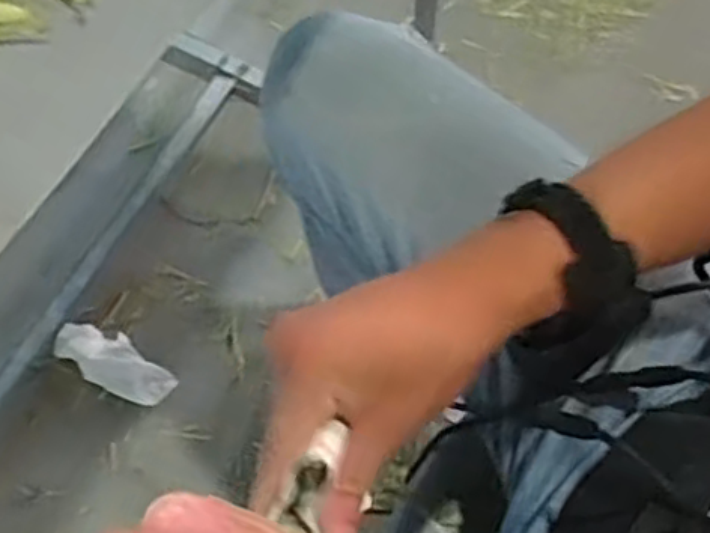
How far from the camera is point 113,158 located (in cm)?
126.8

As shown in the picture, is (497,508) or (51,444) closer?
(497,508)

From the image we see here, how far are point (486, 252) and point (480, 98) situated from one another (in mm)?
221

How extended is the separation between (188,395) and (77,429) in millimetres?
139

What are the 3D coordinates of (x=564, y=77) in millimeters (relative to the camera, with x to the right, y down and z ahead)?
(303, -273, 1327)

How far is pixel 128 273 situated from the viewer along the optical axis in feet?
3.95

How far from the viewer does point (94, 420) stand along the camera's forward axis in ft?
3.70

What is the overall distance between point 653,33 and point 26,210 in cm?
126.9

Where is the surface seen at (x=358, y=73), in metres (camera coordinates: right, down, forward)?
(0.002, -0.122, 0.578)

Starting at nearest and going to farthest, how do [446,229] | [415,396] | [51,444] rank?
[415,396] < [446,229] < [51,444]

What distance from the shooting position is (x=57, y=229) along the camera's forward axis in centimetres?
122.0

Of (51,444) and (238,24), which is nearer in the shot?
(51,444)

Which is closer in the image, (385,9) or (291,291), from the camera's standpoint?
(291,291)

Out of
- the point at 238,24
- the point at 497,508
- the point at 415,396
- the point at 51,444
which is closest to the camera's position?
the point at 415,396

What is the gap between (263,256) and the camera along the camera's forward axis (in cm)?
122.3

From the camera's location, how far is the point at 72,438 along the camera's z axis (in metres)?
1.12

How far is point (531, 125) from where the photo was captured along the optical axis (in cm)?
59.5

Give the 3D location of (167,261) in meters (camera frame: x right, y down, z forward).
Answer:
(-0.247, -0.007, 1.213)

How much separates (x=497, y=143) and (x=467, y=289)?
204 mm

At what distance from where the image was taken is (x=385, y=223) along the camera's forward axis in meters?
0.60

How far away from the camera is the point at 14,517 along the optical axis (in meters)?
1.09

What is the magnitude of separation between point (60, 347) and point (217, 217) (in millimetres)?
262

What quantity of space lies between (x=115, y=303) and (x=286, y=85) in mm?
658
